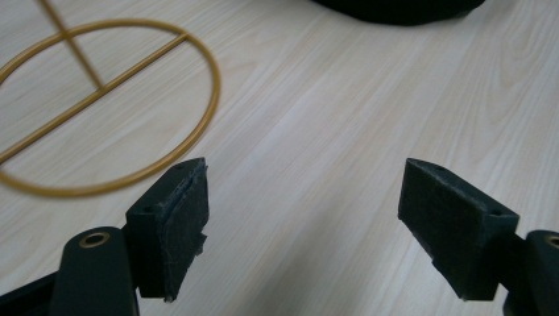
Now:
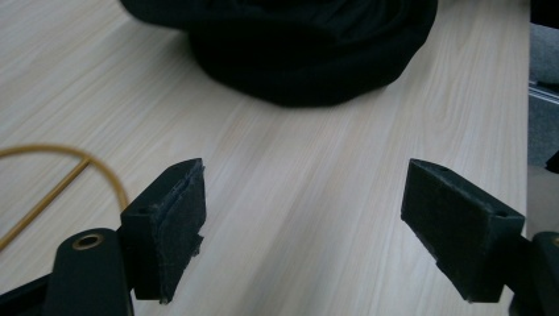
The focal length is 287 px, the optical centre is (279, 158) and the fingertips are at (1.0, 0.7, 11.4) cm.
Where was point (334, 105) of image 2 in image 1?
[410, 27]
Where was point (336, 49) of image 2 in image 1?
out of view
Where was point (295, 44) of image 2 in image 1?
out of view
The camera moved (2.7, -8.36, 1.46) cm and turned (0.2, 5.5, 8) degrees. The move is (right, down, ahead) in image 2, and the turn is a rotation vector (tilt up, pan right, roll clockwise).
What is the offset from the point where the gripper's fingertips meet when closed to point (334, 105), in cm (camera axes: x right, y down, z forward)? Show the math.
Same point in image 1: (410, 27)
Lens distortion: small
Corrected for the turn = (410, 27) rotated by (-0.2, -5.5, -8) degrees = (360, 18)
Shift in y = 18 - 105 = -87 px
Pixels from centre = 18 - 158 = -140 px
Depth = (focal length * move down - pixels from centre * move ahead) / shift = (287 * (-8.36) - (-140) * 1.46) / (-87) = (-2399.32 - (-204.4)) / (-87) = -2194.92 / (-87) = 25.2 cm
Right of the camera = (x - centre x) * depth / focal length = (334 - 279) * 25.2 / 287 = 4.8 cm
Down from the camera = (y - centre y) * depth / focal length = (105 - 158) * 25.2 / 287 = -4.7 cm
Offset = (right, down, depth) - fingertips = (4.8, -4.7, 25.2) - (1.0, 0.7, 11.4) = (3.8, -5.4, 13.8) cm
Is that point where the fingertips would close? no
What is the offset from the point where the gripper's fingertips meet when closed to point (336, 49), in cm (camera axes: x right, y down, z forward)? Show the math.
Same point in image 1: out of view, so can't triangulate
Estimated depth ≈ 22.0 cm
Right of the camera = (x - centre x) * depth / focal length = (336 - 279) * 22.0 / 287 = 4.4 cm
Down from the camera = (y - centre y) * depth / focal length = (49 - 158) * 22.0 / 287 = -8.4 cm
Offset = (right, down, depth) - fingertips = (4.4, -8.4, 22.0) - (1.0, 0.7, 11.4) = (3.4, -9.1, 10.6) cm
Is that point where the fingertips would close? no
